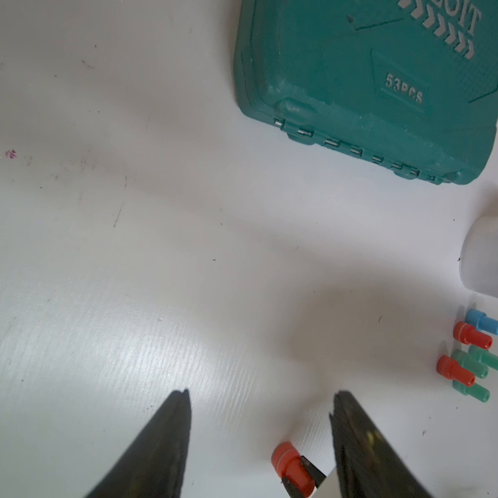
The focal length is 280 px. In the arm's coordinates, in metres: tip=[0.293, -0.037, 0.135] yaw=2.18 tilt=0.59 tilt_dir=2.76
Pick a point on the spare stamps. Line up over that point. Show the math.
Spare stamps: pixel (471, 360)
Going straight down, the gripper lands at: (178, 299)
Error right in the picture ~ 0.381 m
Error up in the picture ~ -0.138 m
Picture right, in the arm's axes = (cos(yaw), sin(yaw)) = (cos(2.18), sin(2.18)) = (-0.572, 0.820)
Picture up, in the arm's axes = (-sin(yaw), cos(yaw)) = (-0.820, -0.572)
Move = error right * picture right + error up * picture up = 0.381 * (-0.572, 0.820) + (-0.138) * (-0.820, -0.572) = (-0.105, 0.391) m
Target = tip + move = (0.293, -0.037) + (-0.105, 0.391) = (0.188, 0.354) m
Distance to move = sqrt((-0.105)**2 + 0.391**2) = 0.405 m
Lined up to begin with (within 0.02 m)? 0.405 >= 0.02, so no
